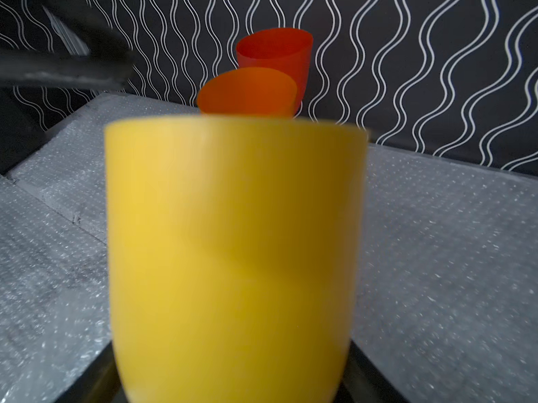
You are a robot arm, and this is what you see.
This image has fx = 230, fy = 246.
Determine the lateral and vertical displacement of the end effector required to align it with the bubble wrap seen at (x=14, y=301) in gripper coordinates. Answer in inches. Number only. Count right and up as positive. (-10.8, -5.7)
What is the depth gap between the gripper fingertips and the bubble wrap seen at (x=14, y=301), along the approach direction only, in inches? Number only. 5.2
